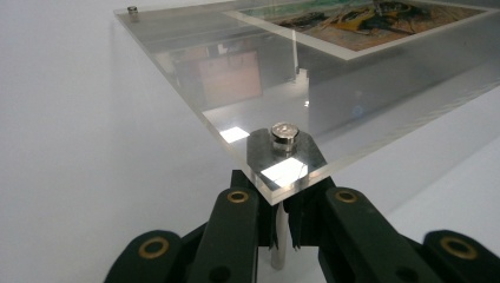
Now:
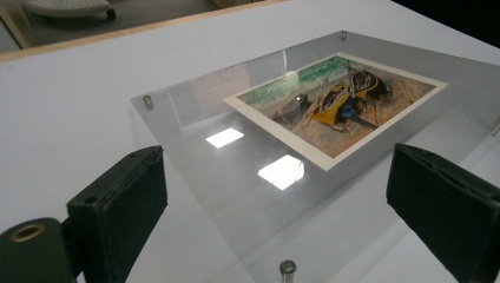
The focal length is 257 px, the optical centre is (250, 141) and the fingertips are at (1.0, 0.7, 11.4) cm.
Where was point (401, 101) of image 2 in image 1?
[443, 19]
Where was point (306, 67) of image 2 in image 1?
out of view
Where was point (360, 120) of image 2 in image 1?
[391, 29]
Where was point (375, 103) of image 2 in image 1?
[409, 19]
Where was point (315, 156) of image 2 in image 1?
[332, 49]
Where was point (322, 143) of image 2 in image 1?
[342, 41]
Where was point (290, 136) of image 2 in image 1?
[301, 35]
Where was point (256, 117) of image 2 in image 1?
[259, 24]
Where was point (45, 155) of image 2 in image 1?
out of view
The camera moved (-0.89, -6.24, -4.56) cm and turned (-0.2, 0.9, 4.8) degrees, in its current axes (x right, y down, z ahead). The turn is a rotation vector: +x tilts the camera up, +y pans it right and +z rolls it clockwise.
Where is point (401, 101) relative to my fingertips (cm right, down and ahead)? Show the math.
Same point in image 1: (443, 19)
Lens distortion: small
With the camera's turn undone = (443, 19) rotated by (0.2, -0.9, -4.8) degrees = (426, 4)
Disparity in y = 4 − 101 = -97 px
Pixels from centre = 4 − 141 = -137 px
Depth = (focal length × move down − pixels from centre × move ahead) ÷ disparity = (257 × (-6.24) − (-137) × (-4.56)) ÷ (-97) = (-1603.68 − 624.72) ÷ (-97) = -2228.4 ÷ (-97) = 23.0 cm
Right of the camera ≈ 13.7 cm
Down from the camera ≈ -3.6 cm
From the fingertips = (right, down, depth) − fingertips = (13.7, -3.6, 23.0) − (1.0, 0.7, 11.4) = (12.7, -4.3, 11.6) cm
Between the fingers? no
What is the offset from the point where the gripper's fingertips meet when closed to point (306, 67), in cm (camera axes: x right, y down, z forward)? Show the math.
Same point in image 1: out of view, so can't triangulate
Estimated depth ≈ 29.9 cm
Right of the camera = (x − centre x) × depth ÷ focal length = (306 − 250) × 29.9 ÷ 257 = 6.5 cm
Down from the camera = (y − centre y) × depth ÷ focal length = (67 − 141) × 29.9 ÷ 257 = -8.6 cm
From the fingertips = (right, down, depth) − fingertips = (6.5, -8.6, 29.9) − (1.0, 0.7, 11.4) = (5.5, -9.3, 18.5) cm
Between the fingers? no
